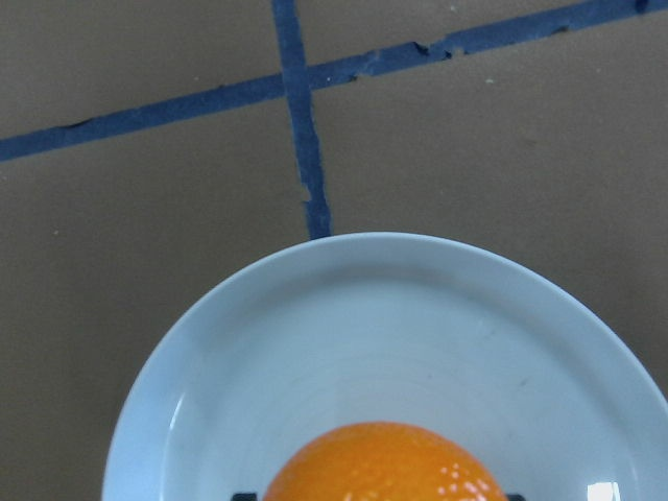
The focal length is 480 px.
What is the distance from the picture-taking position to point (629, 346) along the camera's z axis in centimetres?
16.0

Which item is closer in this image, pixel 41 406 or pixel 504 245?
pixel 504 245

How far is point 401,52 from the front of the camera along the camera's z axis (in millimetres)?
183

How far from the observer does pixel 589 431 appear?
15.6 centimetres

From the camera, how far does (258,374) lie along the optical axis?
17.8 centimetres

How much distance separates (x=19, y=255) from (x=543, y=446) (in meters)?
0.215

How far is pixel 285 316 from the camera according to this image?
6.91 inches

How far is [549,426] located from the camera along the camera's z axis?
16.0 cm

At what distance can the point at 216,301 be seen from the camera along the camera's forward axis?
168 mm

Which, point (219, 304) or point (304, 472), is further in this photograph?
point (219, 304)

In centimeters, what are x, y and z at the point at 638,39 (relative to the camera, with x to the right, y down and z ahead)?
(10.7, -7.4, 16.9)

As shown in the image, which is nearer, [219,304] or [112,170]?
[219,304]

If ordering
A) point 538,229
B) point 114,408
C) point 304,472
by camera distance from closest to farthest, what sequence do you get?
1. point 304,472
2. point 538,229
3. point 114,408

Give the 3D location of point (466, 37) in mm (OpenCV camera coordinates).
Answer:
(49, -79, 179)

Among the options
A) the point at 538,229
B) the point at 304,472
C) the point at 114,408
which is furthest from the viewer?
the point at 114,408

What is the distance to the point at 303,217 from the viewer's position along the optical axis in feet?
0.602

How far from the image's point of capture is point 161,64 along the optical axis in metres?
0.199

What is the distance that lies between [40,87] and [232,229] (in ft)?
0.358

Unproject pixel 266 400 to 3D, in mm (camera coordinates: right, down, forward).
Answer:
(-25, 56, 177)

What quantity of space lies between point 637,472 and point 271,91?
0.599 ft

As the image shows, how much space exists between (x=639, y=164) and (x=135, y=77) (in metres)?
0.195

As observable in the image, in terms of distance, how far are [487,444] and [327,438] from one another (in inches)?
2.24

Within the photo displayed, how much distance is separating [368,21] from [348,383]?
137mm
